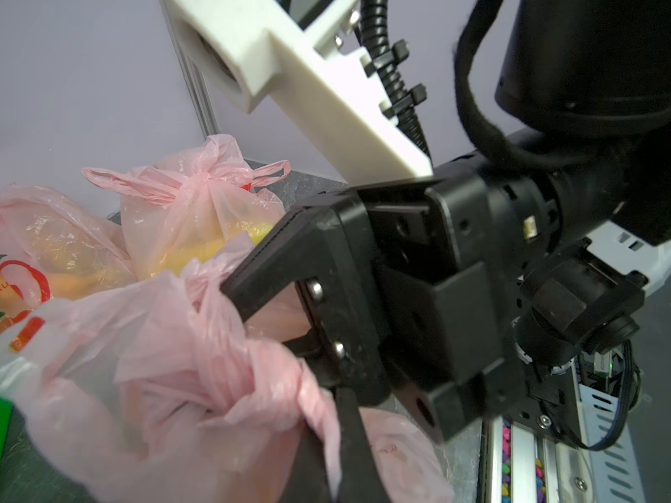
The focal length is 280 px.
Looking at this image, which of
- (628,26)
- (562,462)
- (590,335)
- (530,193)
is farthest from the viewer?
(562,462)

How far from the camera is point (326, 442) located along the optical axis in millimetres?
68

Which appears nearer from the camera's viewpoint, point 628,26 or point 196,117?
point 628,26

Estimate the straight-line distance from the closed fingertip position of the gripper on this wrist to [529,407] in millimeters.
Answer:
328

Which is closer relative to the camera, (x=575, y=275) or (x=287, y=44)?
(x=287, y=44)

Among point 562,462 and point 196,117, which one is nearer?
point 562,462

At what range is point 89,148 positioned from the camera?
0.527 meters

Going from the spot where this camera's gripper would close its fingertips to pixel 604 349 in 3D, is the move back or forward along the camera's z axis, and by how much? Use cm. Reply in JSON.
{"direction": "forward", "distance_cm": 15.5}

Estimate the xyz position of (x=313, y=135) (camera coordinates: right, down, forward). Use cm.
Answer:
(-0.8, -3.7, 9.5)

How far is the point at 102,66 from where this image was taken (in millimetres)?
514

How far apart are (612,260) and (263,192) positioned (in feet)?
1.310

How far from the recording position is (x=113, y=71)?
0.532 m

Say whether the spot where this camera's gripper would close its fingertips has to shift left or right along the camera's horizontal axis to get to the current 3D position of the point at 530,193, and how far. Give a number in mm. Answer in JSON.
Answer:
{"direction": "right", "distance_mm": 67}

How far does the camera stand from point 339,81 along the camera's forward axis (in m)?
0.075

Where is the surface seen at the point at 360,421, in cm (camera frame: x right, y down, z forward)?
(0.7, 4.4, 7.9)

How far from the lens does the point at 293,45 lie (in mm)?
70

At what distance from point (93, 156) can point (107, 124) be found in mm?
65

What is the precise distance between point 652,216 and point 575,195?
47 millimetres

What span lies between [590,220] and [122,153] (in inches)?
29.59

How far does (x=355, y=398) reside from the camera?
3.44 inches

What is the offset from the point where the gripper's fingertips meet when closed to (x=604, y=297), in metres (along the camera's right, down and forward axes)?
(0.221, -0.014, 0.141)

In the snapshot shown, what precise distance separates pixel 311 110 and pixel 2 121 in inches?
24.60

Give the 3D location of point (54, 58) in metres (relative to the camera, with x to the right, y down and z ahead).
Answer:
(-0.471, -0.304, 0.451)

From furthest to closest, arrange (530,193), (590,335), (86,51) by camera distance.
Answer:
1. (86,51)
2. (590,335)
3. (530,193)

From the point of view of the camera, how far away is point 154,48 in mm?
591

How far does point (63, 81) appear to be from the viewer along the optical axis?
468 millimetres

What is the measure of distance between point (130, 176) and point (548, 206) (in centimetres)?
35.6
